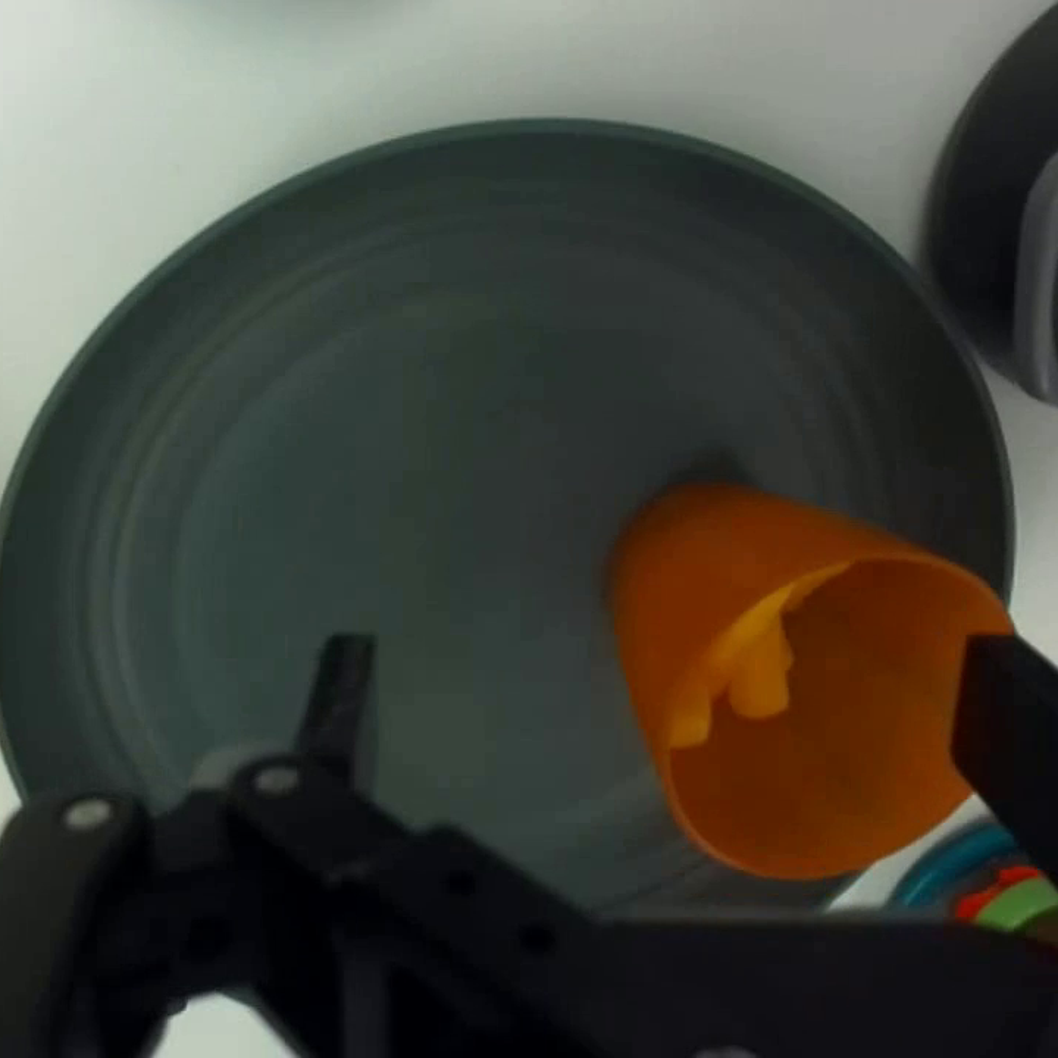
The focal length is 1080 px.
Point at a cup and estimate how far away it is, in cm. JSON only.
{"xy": [707, 588], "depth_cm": 22.9}
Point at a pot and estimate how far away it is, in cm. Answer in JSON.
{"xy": [986, 250], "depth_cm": 23.8}
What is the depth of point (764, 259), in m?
0.249
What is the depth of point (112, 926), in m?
0.096
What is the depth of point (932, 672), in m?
0.239
